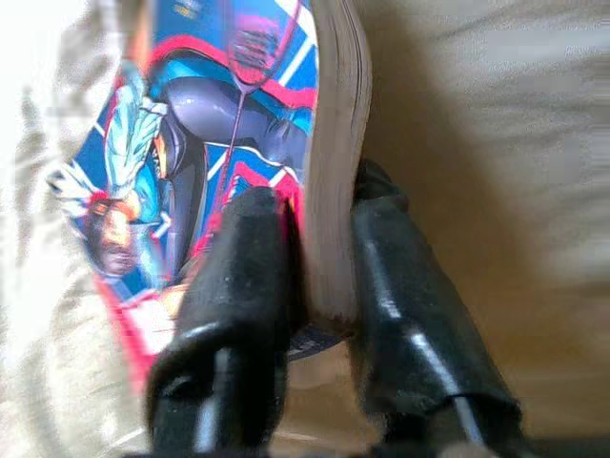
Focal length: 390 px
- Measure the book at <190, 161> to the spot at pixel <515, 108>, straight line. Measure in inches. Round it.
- around 5 in
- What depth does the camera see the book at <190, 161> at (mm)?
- around 161 mm
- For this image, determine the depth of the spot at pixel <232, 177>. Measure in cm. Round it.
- around 14 cm
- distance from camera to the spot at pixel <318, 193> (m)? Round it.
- around 0.08 m
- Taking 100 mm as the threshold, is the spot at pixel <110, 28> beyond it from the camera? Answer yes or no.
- yes
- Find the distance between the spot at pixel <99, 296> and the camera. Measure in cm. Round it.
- around 23 cm
